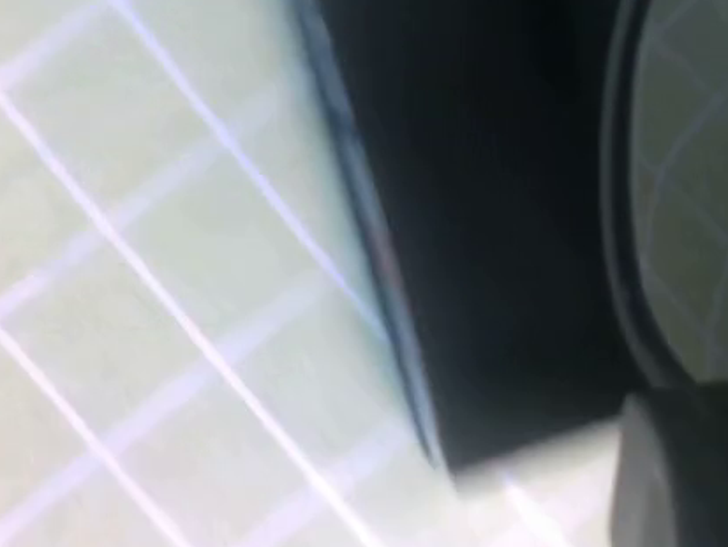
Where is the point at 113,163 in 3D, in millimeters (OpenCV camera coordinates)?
(-66, -29, 283)

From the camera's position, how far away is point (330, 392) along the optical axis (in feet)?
0.96

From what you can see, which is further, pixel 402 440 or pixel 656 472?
pixel 402 440

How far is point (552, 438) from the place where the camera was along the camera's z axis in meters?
0.30

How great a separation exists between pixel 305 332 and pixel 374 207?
0.04m

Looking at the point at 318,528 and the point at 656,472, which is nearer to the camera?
the point at 656,472

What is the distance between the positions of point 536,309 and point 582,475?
0.163ft

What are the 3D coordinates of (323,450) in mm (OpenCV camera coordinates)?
(-11, 49, 293)

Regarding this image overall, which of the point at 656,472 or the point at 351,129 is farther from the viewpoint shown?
the point at 351,129

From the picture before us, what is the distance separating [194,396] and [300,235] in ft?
0.17

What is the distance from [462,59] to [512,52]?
13 mm

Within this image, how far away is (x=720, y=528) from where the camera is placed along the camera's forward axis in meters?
0.09

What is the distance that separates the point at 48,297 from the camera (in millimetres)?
285

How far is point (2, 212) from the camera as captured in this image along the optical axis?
0.927 ft

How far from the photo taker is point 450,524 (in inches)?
11.70

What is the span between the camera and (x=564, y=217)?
283 millimetres

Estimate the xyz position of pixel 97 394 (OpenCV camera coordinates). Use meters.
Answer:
(-0.072, 0.033, 0.288)

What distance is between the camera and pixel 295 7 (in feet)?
0.93

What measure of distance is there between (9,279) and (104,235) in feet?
0.09

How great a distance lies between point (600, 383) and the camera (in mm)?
289
